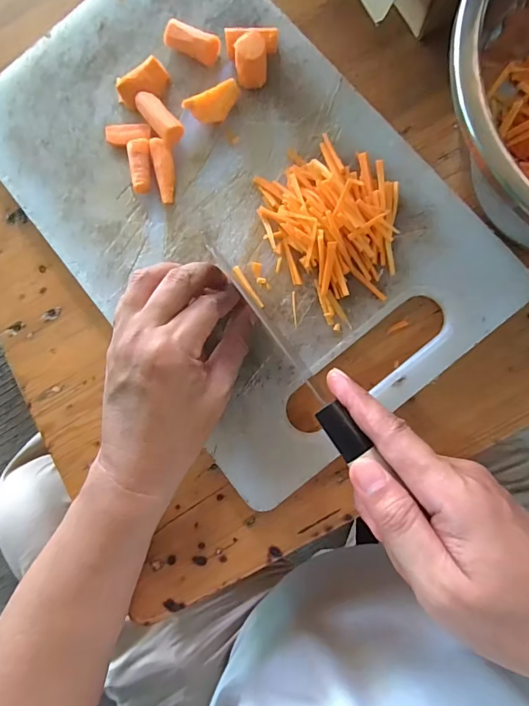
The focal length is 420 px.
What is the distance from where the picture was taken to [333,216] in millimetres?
286

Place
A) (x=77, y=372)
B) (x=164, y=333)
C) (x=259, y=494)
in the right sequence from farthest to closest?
1. (x=77, y=372)
2. (x=259, y=494)
3. (x=164, y=333)

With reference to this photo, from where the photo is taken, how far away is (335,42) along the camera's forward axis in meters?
0.33

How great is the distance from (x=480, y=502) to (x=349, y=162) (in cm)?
24.0

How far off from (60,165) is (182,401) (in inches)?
8.87

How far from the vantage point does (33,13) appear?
362mm

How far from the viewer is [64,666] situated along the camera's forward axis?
272 millimetres

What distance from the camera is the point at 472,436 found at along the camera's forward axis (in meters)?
0.29

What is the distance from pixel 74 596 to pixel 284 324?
219 mm

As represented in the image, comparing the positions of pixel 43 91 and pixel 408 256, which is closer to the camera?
pixel 408 256

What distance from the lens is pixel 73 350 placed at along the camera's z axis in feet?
1.07

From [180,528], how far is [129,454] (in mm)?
92

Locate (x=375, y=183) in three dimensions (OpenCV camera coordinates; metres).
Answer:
(0.079, -0.120, 0.296)

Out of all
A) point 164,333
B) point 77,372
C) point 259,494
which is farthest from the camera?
point 77,372

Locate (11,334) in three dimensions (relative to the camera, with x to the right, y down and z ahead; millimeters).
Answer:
(-202, -15, 333)

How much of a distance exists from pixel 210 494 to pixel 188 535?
0.03 m

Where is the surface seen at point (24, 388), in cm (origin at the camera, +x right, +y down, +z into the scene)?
(-19.0, 2.8, 33.0)

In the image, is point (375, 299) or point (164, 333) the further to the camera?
point (375, 299)

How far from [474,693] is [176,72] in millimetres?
459

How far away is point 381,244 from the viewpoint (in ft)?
0.96

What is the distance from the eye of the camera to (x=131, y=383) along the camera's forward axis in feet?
0.79

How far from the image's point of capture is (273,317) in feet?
0.98

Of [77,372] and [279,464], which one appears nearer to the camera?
[279,464]
